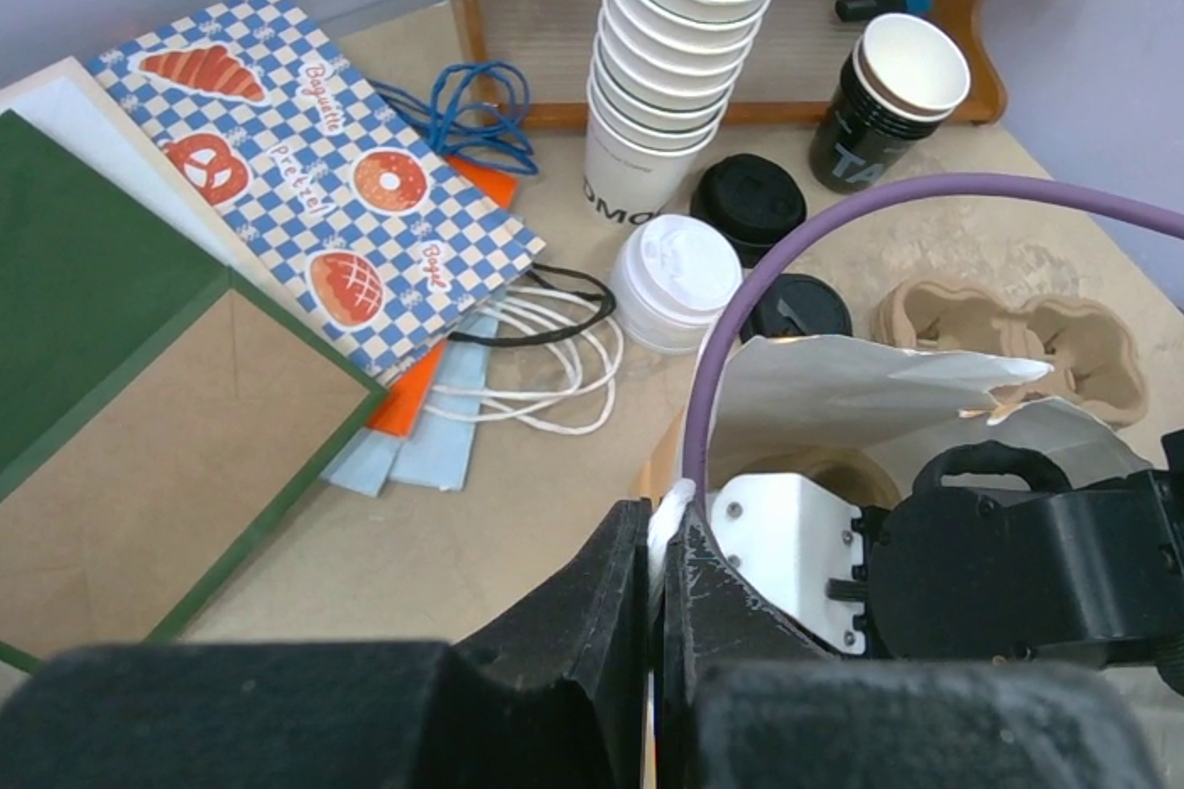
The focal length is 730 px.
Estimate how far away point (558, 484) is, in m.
0.472
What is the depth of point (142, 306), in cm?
38.7
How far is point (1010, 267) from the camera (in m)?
0.665
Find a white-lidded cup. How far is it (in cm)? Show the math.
Location: (674, 277)
Opposite edges: (633, 337), (708, 225)
Size in pixels = sqrt((708 - 633)**2 + (337 - 225)**2) = 135 px
True size ~ 9.7 cm
Depth = focal length * true size / size in pixels = 730 * 9.7 / 135 = 52.5 cm
